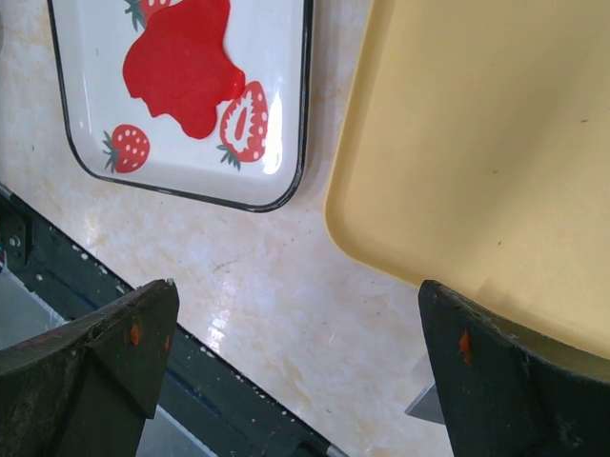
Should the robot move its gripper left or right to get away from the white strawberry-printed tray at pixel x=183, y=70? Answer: right
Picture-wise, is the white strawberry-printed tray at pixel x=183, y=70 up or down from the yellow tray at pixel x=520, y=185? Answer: up
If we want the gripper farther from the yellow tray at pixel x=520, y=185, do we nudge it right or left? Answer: left
